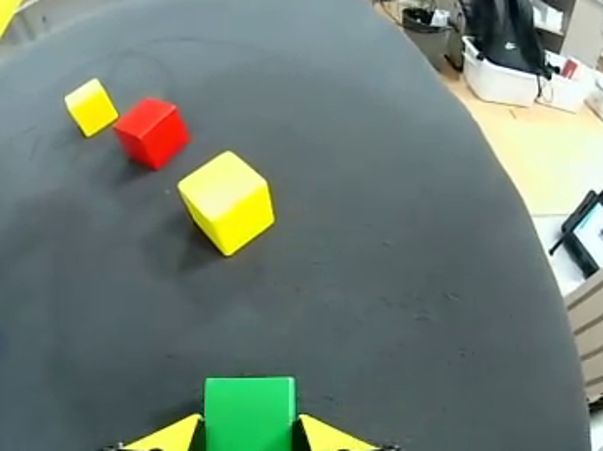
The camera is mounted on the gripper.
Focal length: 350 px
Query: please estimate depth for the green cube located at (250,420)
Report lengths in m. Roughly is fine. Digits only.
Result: 0.09
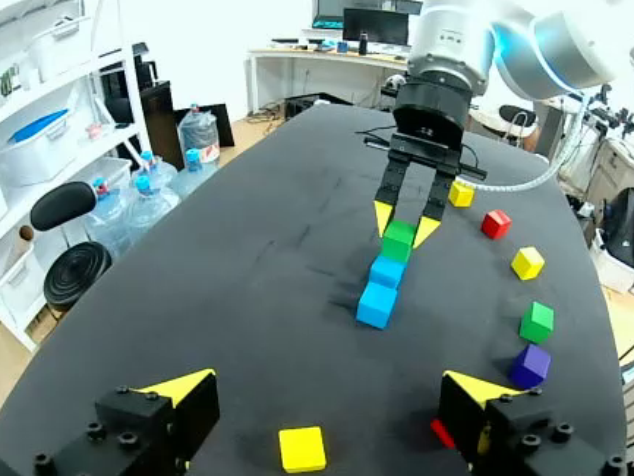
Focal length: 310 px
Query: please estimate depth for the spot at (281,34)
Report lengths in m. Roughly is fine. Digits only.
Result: 2.88
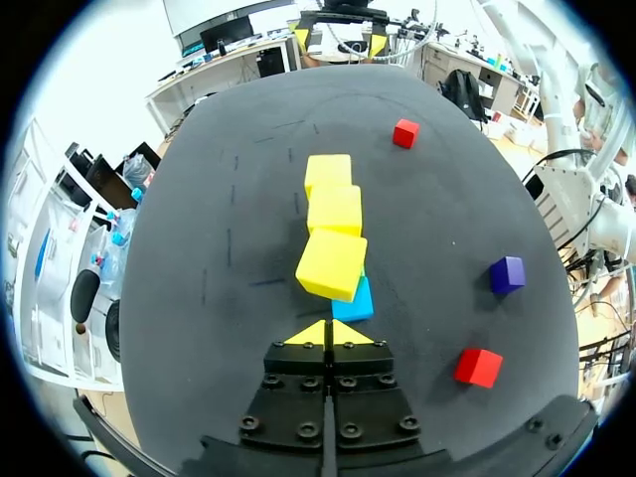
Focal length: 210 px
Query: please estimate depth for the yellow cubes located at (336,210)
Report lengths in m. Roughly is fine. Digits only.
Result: 0.12
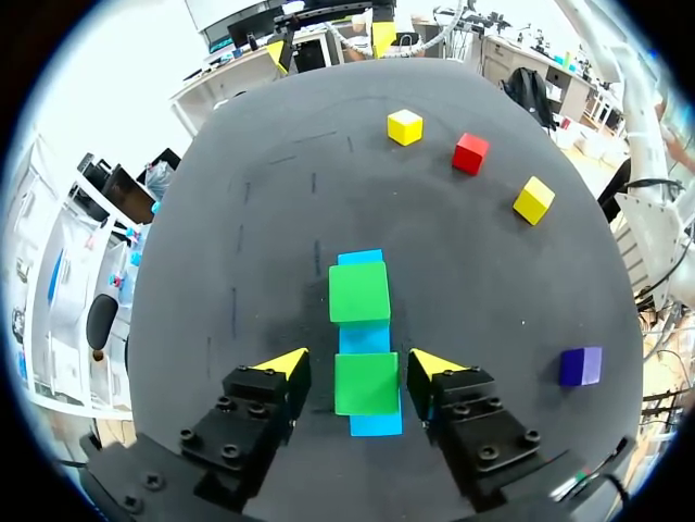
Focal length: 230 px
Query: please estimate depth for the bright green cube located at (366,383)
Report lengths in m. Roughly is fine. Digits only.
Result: 0.09
